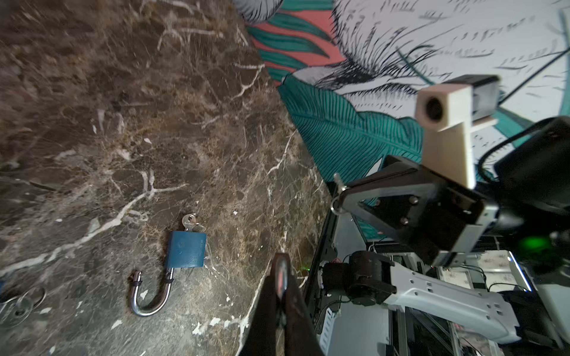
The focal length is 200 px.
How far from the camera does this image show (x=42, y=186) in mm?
175

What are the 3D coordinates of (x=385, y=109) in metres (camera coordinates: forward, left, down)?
(0.516, -0.275, -0.150)

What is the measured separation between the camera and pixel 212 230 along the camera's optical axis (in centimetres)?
29.0

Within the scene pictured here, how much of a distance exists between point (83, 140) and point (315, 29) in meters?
0.503

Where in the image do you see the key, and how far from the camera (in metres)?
(337, 209), 0.192 metres

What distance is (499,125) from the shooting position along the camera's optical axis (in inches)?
17.36

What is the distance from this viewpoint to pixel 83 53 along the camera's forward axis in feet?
0.720

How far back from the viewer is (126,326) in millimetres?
196

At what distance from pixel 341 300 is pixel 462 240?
1.446 ft

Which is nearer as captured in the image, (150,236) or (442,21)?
(150,236)

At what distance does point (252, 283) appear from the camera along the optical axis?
0.324m

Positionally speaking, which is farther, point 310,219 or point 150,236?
point 310,219

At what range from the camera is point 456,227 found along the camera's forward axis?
16.3 cm

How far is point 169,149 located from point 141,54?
126mm

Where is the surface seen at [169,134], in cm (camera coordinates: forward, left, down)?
(27.4, 15.0, -4.7)

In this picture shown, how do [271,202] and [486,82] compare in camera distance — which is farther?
[271,202]

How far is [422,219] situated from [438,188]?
0.100 feet

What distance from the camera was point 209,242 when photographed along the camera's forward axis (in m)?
0.283
